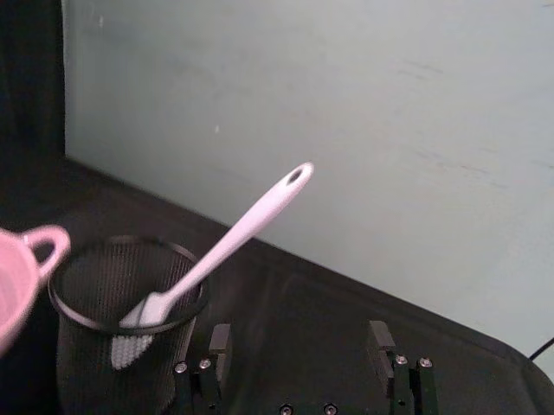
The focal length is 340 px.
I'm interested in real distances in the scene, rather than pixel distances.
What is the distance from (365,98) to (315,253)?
14.38 inches

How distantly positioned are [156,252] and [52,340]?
0.420 feet

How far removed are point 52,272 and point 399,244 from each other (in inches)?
26.80

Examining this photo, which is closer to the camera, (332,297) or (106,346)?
(106,346)

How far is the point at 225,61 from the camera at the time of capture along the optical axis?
709mm

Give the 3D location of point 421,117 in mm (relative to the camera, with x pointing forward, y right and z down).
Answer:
(640, 274, -172)

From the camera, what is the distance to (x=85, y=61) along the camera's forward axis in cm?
80.2

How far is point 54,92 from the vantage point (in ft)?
2.630

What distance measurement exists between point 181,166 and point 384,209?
1.584 ft

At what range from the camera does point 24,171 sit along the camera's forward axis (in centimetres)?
45.5

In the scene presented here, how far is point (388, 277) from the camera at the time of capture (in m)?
0.781

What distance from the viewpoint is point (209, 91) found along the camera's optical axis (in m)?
0.740

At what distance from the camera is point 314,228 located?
0.787m

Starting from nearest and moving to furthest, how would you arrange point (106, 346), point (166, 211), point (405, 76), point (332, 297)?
1. point (106, 346)
2. point (332, 297)
3. point (166, 211)
4. point (405, 76)

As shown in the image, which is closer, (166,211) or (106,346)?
(106,346)

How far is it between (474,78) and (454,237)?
1.018 ft

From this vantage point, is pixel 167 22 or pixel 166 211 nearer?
pixel 166 211

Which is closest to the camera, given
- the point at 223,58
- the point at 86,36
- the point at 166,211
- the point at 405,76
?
the point at 166,211

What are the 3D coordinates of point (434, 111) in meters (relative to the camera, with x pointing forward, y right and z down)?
(0.631, 0.293, -0.181)

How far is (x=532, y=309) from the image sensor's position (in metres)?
0.712

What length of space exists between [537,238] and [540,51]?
1.117 ft

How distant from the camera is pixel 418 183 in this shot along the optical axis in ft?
2.247

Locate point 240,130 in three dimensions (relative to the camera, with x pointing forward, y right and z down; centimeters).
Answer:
(75.2, -8.0, -17.2)
